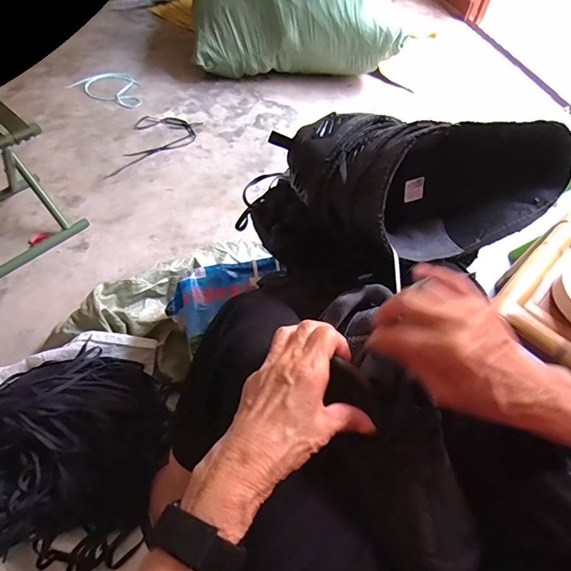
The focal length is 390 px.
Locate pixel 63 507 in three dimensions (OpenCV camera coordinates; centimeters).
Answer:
(-34.0, 34.0, 59.7)

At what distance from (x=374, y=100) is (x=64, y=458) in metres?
1.566

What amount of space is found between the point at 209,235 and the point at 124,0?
61.18 inches

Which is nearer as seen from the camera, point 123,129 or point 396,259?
point 396,259

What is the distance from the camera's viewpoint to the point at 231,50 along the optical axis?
1406mm

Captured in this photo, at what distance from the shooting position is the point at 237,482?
24.2cm

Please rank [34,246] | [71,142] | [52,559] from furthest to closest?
[71,142] > [34,246] > [52,559]

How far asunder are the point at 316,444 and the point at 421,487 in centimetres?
9.7

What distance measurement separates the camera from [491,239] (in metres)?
0.449

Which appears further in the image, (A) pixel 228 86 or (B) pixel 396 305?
(A) pixel 228 86

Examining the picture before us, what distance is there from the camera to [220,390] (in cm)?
39.2

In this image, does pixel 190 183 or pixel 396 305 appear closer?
pixel 396 305

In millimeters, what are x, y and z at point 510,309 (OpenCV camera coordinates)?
(376, 41, 654)

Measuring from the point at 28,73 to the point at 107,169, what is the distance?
0.617 meters

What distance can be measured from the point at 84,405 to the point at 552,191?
0.738m

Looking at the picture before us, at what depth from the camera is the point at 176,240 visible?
3.402 ft

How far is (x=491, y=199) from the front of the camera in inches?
18.11

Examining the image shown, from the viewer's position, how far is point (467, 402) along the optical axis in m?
0.287

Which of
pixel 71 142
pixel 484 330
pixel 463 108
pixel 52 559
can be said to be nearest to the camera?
pixel 484 330

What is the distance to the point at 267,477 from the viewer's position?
0.819 ft

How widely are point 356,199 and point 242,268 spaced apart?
15.00 inches

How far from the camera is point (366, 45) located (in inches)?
54.59

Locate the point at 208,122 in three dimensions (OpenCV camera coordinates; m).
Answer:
(-0.268, -0.566, 1.352)
